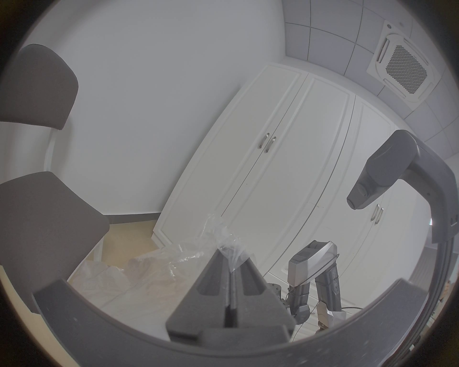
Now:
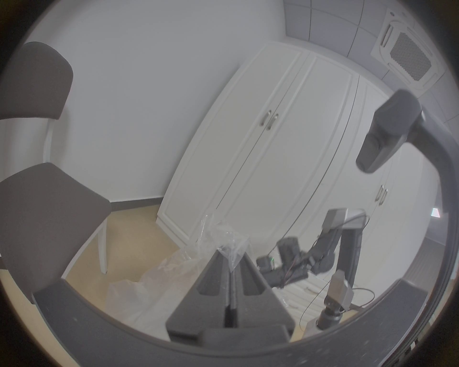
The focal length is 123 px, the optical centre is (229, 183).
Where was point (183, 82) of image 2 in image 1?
[185, 102]
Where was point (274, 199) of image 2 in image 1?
[271, 220]
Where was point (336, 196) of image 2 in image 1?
[332, 217]
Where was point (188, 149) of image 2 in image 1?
[187, 168]
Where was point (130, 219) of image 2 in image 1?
[126, 234]
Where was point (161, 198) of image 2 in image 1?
[158, 214]
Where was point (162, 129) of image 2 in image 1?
[162, 147]
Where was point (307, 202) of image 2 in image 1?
[303, 223]
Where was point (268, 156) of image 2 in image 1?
[265, 178]
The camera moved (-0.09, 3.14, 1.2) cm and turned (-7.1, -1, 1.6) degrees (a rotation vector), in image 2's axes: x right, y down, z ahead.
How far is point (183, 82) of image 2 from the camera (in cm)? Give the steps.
In image 1: (185, 102)
Lens distortion: too large to triangulate
Depth: about 63.7 cm
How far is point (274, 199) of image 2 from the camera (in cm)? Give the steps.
In image 1: (271, 220)
Lens distortion: small
Corrected for the turn = (271, 220) rotated by (7.1, 1, -1.6) degrees = (273, 203)
Disparity in y = 203 - 199 = 4 px, too small to triangulate
Depth: about 61.7 cm
